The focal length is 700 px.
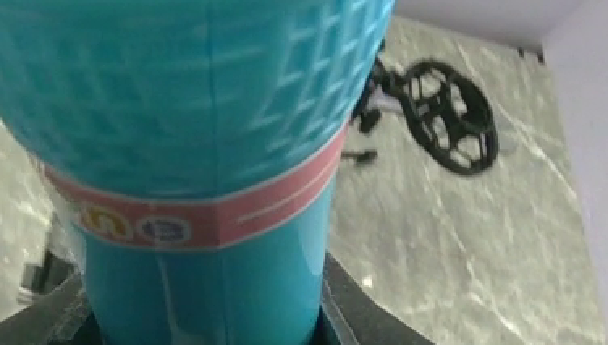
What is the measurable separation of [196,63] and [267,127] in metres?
0.012

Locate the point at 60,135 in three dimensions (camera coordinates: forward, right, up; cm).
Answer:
(6.7, -2.4, 0.4)

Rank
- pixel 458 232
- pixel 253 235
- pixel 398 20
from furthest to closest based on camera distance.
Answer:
pixel 398 20 > pixel 458 232 > pixel 253 235

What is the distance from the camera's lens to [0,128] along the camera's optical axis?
576 millimetres

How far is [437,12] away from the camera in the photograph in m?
0.889

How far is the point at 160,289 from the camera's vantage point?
0.086 metres

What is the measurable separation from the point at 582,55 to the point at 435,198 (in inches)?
11.45

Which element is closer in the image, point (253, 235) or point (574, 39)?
point (253, 235)

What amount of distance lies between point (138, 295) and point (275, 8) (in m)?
0.047

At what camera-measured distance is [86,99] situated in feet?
0.204

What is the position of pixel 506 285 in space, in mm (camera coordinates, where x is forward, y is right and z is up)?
(718, 200, -113)

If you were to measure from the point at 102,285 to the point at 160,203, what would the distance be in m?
0.022

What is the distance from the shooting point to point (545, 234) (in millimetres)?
771

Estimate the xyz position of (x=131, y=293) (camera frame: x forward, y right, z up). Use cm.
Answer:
(8.8, -2.2, -1.6)

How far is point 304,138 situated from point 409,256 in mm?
627

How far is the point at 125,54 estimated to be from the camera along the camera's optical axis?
0.057m

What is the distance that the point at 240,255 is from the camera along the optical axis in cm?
8.3

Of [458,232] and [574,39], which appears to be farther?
[574,39]

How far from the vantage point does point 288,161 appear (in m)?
0.075

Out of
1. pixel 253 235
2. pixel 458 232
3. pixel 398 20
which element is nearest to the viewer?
pixel 253 235

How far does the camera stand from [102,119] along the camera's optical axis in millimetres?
64

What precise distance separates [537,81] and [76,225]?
2.833 ft

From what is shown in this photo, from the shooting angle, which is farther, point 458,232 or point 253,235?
point 458,232
